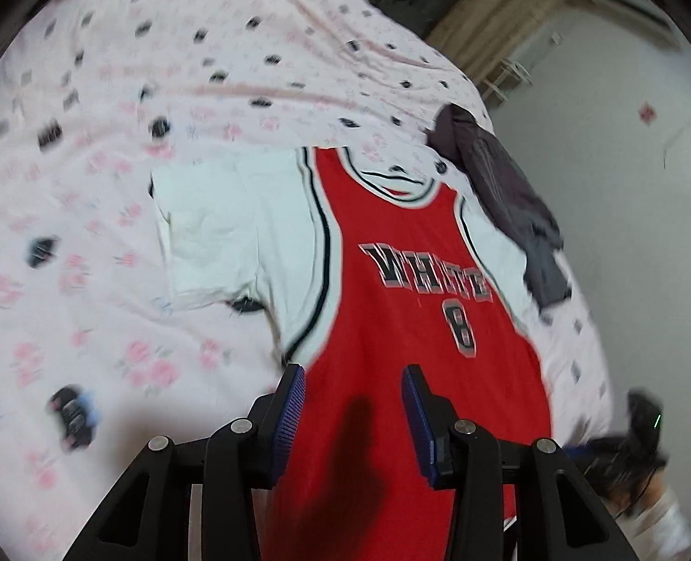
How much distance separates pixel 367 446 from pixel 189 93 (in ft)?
1.334

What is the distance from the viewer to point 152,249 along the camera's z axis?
154 millimetres

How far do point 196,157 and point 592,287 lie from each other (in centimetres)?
156.2

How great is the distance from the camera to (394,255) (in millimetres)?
239

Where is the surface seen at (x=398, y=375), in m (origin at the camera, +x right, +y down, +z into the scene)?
(0.033, 0.060, 0.171)

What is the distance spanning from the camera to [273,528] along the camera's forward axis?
0.318 ft

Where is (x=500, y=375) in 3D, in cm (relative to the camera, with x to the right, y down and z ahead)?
(14.2, 8.5, 22.2)

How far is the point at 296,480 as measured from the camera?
0.376 ft

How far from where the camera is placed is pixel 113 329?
0.112 metres

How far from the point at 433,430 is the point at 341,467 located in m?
0.080

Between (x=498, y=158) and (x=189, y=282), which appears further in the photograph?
(x=498, y=158)

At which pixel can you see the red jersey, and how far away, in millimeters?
[395, 274], 226 millimeters

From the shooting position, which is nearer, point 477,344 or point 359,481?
point 359,481

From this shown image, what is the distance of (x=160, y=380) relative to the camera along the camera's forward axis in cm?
11.3

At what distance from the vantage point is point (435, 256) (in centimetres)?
27.4

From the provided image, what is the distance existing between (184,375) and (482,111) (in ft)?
3.269

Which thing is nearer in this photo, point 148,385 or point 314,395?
point 148,385

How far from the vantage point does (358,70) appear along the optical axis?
575mm
